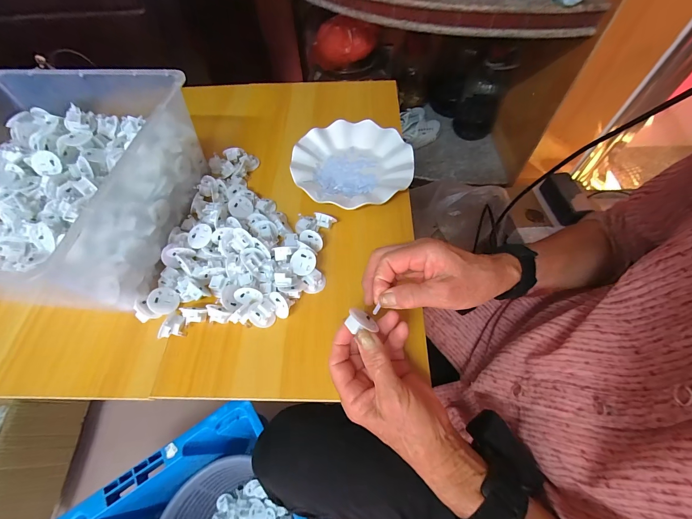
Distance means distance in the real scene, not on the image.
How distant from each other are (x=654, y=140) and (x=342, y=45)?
121.6 cm

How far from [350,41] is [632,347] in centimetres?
103.8

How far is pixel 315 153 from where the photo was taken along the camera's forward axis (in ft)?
1.61

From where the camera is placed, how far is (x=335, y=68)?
1023 mm

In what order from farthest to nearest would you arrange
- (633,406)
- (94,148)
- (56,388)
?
(94,148), (56,388), (633,406)

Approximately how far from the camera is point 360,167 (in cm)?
48.1

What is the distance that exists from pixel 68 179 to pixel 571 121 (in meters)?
1.15

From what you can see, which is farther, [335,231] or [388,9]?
[388,9]

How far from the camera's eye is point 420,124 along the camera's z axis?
1.19 m

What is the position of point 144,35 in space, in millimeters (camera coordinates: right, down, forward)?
(-411, -457, 616)

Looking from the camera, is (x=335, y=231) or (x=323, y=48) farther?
(x=323, y=48)

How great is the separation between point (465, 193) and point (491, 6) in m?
0.42

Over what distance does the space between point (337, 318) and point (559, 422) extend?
9.42 inches

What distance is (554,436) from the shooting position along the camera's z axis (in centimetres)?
27.9

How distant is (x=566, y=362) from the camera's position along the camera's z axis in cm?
29.0

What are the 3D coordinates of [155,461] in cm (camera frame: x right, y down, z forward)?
(-31.1, 33.1, 49.3)

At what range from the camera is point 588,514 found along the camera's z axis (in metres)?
0.25

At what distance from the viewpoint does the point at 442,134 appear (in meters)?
1.24

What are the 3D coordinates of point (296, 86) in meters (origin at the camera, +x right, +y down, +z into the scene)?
(-0.102, -0.354, 0.619)

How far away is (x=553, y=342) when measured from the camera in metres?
0.32

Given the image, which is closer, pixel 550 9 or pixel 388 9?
pixel 550 9

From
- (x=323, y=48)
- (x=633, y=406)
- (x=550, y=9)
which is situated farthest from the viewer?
(x=323, y=48)

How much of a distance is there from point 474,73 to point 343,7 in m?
0.61
